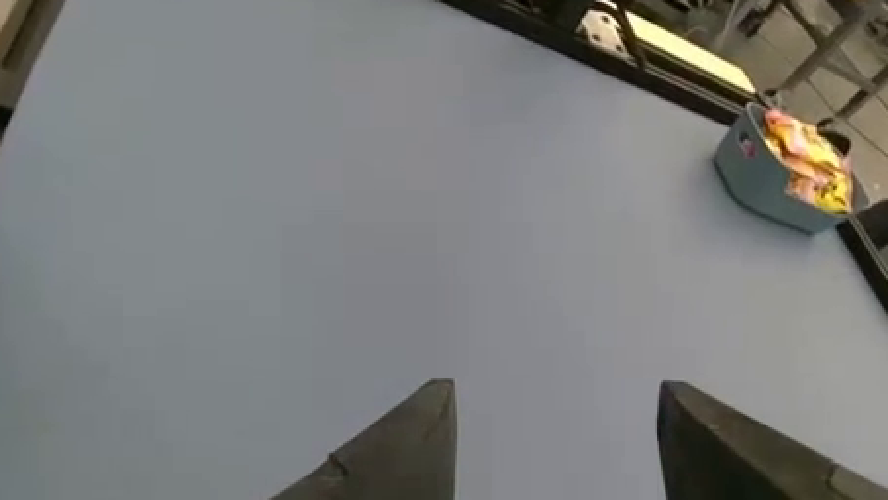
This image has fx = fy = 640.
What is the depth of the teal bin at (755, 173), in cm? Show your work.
Real size: about 13.1 cm
Opposite edges: (731, 129), (807, 232)
Size in the image = sqrt((807 - 731)^2 + (232 - 129)^2) = 128 px
Distance from the camera = focal length * real size / size in the image = 640 * 13.1 / 128 = 65.5 cm
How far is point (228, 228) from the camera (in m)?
0.30
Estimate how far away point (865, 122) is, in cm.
427.3
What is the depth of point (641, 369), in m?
0.40
